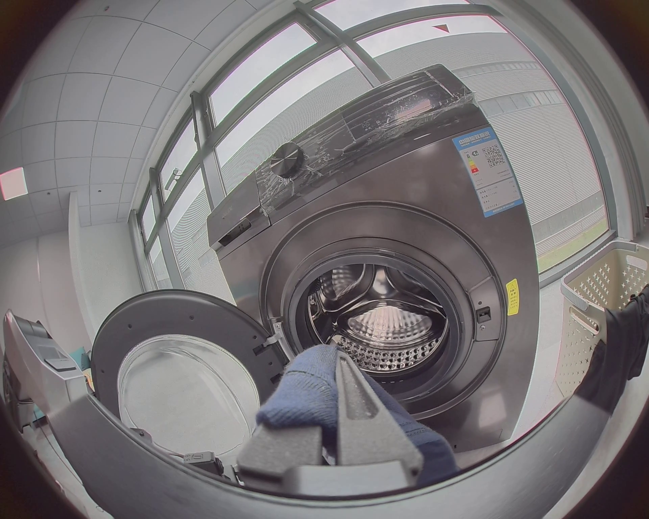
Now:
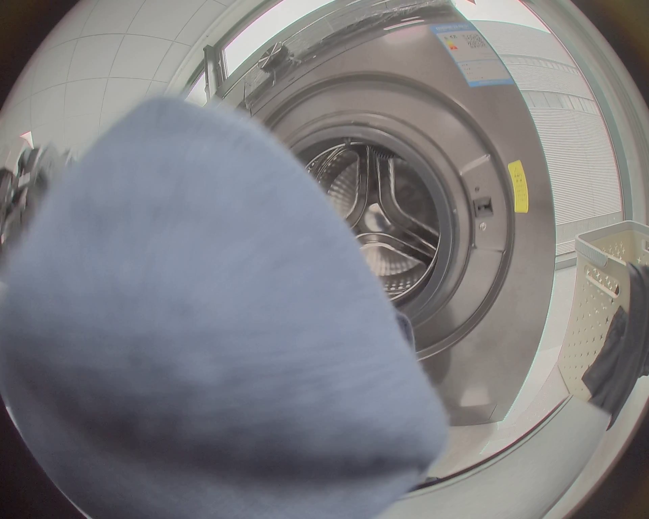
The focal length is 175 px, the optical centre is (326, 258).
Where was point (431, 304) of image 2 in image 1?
[444, 379]
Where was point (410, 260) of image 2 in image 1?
[418, 316]
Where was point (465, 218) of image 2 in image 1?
[469, 323]
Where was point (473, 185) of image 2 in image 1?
[477, 300]
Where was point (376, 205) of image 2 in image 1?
[383, 273]
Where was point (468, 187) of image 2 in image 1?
[473, 301]
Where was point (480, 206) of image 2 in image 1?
[481, 313]
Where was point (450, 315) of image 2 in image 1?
[459, 384]
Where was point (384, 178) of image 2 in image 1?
hidden
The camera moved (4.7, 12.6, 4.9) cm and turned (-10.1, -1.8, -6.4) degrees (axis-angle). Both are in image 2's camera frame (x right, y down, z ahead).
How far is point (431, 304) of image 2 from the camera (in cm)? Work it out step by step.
Match in image 1: (444, 379)
Lens distortion: too large to triangulate
Estimated depth ≈ 20.9 cm
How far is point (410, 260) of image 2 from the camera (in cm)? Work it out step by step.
Match in image 1: (418, 316)
Lens distortion: too large to triangulate
Estimated depth ≈ 48.7 cm
